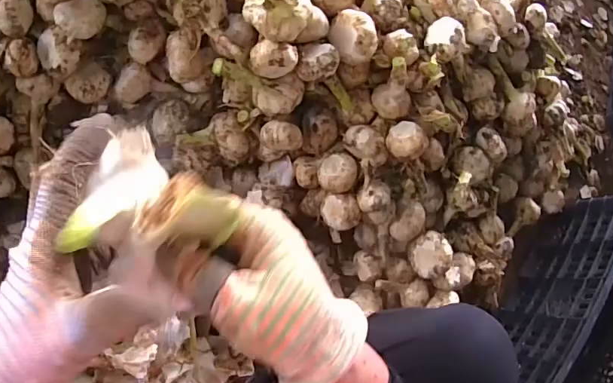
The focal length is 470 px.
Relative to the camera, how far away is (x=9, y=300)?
0.189 metres

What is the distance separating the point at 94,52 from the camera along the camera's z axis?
0.514 meters

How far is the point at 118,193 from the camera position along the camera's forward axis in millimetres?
225

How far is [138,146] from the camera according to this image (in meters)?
0.234

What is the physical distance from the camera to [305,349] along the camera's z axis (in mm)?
221

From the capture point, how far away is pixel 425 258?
61.1cm

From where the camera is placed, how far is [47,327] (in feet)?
0.590

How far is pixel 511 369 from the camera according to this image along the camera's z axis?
0.320 meters

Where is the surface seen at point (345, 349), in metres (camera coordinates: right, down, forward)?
(0.023, 0.079, 0.228)

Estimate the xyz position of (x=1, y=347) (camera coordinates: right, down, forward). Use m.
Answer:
(-0.145, 0.074, 0.178)

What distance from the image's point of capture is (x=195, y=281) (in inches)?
8.78
